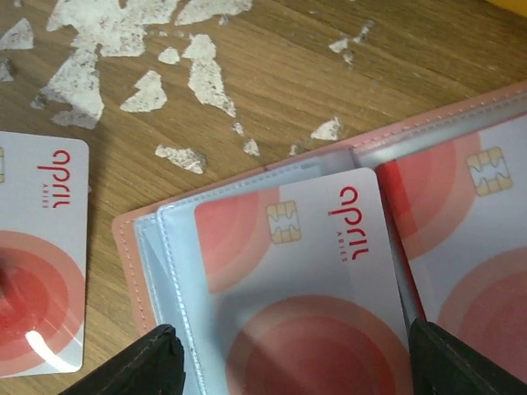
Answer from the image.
Q1. which way to nudge the arm for the salmon-pink card holder at <138, 282>, left or right
A1. Pretty sure it's left.

Q2. What's the approach distance from the fingertips to the salmon-pink card holder at <138, 282> (cm)?
A2. I'd say 3.3 cm.

